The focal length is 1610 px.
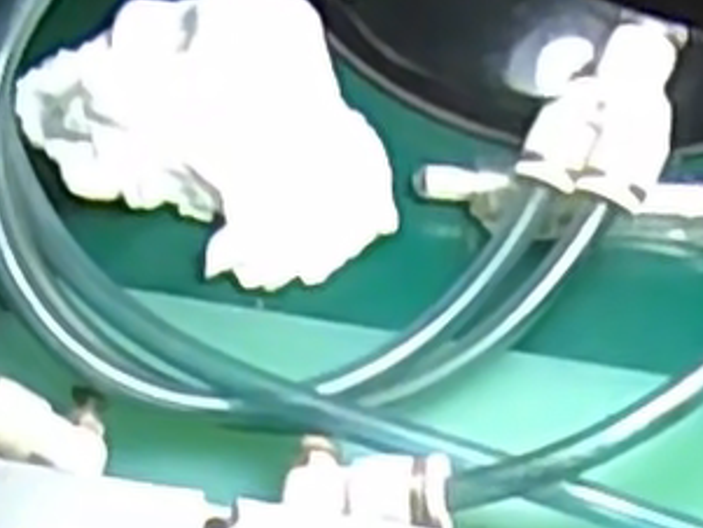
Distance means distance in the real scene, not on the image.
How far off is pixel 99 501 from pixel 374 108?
122 mm

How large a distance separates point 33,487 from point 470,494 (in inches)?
2.72

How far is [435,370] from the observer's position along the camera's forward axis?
0.28 meters

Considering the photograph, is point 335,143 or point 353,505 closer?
point 353,505

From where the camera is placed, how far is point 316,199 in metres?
0.32

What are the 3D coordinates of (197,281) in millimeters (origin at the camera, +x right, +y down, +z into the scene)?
(-30, 3, 310)

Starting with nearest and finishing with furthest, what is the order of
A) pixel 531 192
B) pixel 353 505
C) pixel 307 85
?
1. pixel 353 505
2. pixel 531 192
3. pixel 307 85

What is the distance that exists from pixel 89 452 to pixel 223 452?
0.02 m

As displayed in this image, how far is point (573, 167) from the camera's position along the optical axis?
296mm

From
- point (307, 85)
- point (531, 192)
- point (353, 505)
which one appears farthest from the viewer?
point (307, 85)

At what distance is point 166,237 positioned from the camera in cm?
31.7

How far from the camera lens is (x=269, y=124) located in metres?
0.33

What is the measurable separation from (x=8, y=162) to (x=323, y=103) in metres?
0.08

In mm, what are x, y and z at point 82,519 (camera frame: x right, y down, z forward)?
(-42, 40, 248)

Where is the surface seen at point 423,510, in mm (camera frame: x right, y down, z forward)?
(11, 39, 252)

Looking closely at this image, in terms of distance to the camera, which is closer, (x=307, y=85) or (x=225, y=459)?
(x=225, y=459)

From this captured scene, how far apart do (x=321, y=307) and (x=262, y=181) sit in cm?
2.7

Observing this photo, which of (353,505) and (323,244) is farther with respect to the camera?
(323,244)

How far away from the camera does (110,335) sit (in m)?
0.27

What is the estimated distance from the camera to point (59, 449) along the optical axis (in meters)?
0.26

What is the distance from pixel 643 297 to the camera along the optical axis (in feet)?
1.06

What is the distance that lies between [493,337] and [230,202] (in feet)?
0.20

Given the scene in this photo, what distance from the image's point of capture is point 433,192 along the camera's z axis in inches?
12.77
